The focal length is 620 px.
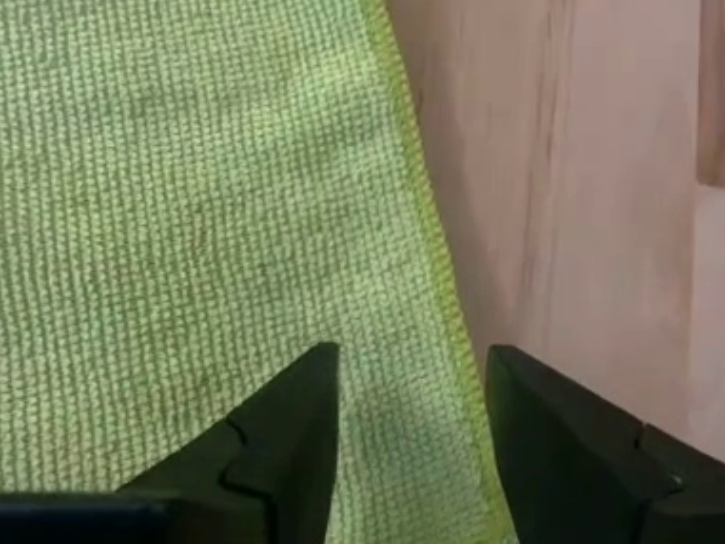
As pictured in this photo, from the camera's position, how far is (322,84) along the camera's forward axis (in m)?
0.120

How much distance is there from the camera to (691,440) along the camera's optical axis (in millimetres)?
134

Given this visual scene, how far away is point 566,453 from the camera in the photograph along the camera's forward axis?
0.243ft

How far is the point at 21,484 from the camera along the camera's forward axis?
10.1 centimetres

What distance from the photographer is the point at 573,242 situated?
134 mm

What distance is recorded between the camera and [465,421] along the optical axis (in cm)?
11.6

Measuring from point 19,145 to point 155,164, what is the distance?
0.023m

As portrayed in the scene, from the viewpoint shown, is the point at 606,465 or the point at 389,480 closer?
the point at 606,465

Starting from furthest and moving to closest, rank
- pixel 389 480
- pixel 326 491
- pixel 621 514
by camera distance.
pixel 389 480
pixel 326 491
pixel 621 514

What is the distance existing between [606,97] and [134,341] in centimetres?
11.4

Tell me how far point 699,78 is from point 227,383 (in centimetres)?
13.1

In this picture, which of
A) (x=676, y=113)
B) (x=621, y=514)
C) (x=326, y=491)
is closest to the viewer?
(x=621, y=514)

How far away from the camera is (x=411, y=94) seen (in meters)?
0.129

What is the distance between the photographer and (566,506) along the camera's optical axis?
0.245 feet

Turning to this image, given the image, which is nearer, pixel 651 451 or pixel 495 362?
pixel 651 451

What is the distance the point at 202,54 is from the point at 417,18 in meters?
0.047

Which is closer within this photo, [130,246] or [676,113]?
[130,246]

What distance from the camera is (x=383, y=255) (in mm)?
118

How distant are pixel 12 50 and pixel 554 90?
11.0 centimetres

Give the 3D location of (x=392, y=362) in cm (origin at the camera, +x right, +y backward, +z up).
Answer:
(0.6, -11.6, -1.7)

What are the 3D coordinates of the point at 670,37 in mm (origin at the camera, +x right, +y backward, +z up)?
(75, -147, 57)

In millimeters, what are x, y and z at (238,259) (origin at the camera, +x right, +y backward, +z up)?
(-23, -113, 2)

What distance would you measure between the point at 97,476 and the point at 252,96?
7.4 cm
